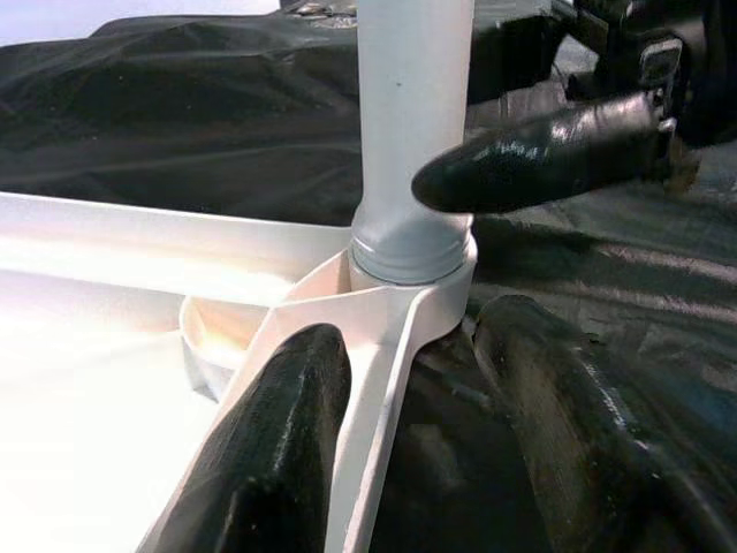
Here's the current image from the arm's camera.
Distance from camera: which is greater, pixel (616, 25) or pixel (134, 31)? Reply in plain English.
The farther one is pixel (134, 31).
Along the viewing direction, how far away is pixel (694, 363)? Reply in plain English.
Looks like 186 millimetres.
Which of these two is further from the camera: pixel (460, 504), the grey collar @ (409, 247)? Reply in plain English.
The grey collar @ (409, 247), I'd say.
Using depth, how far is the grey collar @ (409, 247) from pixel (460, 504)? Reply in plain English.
I get 87 millimetres.
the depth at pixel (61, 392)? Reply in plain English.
The depth is 171 millimetres.
